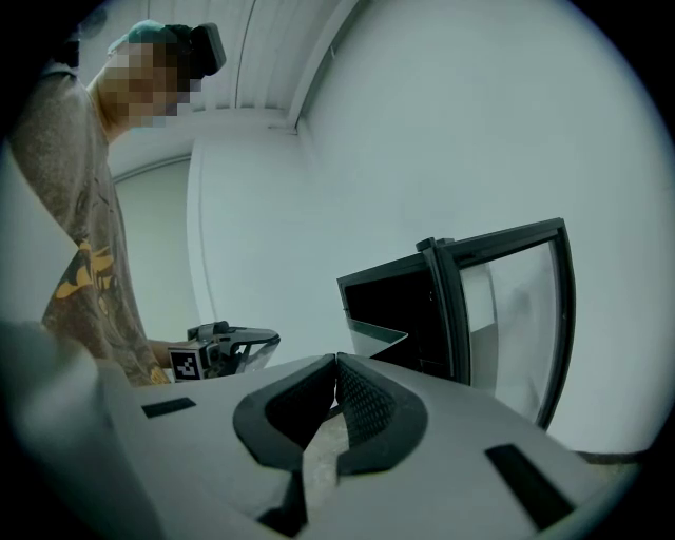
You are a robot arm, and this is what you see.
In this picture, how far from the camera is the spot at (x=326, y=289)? Roughly 117.1 centimeters.
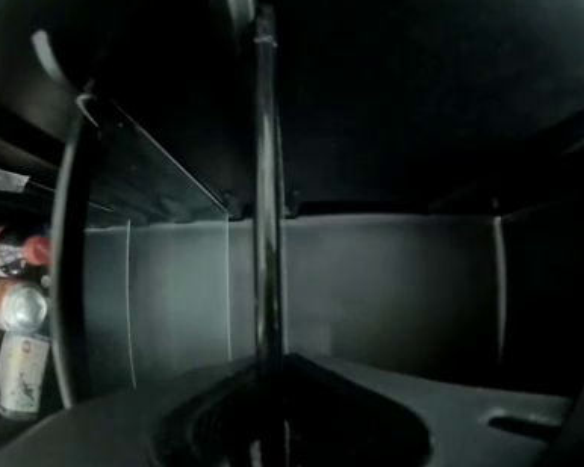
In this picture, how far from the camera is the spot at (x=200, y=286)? Roughly 26.6 centimeters.
